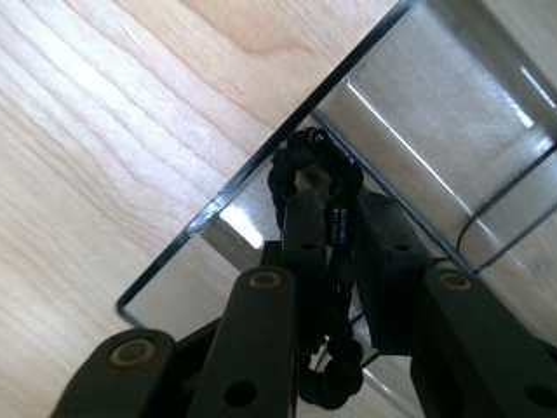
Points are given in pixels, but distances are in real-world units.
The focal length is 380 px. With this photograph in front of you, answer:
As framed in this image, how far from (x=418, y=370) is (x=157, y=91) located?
0.104m

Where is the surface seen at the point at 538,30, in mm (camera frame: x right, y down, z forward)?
(74, -51, 101)

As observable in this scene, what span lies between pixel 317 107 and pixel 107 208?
0.254 feet

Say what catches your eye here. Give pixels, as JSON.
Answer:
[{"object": "clear acrylic stand", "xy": [462, 112]}, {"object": "curved clear wall", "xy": [549, 164]}, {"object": "black braided bracelet", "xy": [322, 161]}]

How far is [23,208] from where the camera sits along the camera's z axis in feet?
0.440

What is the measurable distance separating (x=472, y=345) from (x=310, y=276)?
0.032 metres

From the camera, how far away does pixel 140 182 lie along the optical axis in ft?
0.417

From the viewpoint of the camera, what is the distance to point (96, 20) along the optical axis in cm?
11.5

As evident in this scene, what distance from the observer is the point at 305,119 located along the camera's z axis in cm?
11.5

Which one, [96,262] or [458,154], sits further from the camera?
[96,262]

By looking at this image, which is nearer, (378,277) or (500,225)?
(378,277)

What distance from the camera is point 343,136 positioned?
11.5cm

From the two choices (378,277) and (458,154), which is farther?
(458,154)

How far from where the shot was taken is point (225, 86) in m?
0.116

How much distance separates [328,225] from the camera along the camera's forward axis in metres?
0.094

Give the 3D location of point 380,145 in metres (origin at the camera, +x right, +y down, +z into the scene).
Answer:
(0.032, -0.020, 0.115)

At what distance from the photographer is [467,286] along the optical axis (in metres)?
0.067

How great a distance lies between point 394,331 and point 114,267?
0.101 m
